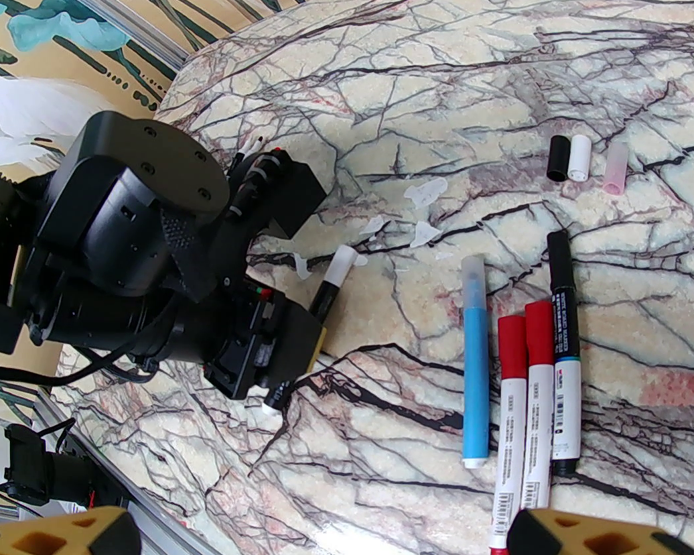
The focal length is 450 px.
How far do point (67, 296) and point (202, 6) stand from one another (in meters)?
0.72

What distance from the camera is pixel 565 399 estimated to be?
215 millimetres

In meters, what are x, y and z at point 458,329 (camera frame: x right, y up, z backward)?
(0.073, -0.033, -0.284)

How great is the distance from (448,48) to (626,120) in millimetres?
193

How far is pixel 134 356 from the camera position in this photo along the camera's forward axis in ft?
0.73

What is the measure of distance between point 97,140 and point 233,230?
0.381 ft

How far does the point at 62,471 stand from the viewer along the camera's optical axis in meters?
0.40

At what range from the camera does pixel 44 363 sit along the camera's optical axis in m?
0.66

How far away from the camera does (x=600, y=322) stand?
9.14 inches

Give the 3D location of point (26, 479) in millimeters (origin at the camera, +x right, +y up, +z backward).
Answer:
(-334, -211, -335)

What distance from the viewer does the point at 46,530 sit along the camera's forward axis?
0.228ft

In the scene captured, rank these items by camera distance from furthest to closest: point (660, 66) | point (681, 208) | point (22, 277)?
1. point (660, 66)
2. point (681, 208)
3. point (22, 277)

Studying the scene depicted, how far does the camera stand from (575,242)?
0.847 feet

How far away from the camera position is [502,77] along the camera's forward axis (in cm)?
33.5

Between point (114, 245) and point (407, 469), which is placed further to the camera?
point (407, 469)

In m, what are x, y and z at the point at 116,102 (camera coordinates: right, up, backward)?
(-0.450, 0.350, -0.742)

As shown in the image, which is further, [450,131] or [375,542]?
[450,131]

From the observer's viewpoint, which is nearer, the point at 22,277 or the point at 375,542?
the point at 22,277

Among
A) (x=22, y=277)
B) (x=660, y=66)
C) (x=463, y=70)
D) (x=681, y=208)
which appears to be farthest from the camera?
(x=463, y=70)

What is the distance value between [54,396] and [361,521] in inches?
23.49

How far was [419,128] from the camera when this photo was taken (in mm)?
364

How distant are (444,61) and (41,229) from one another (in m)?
0.36

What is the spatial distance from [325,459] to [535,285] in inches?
7.33
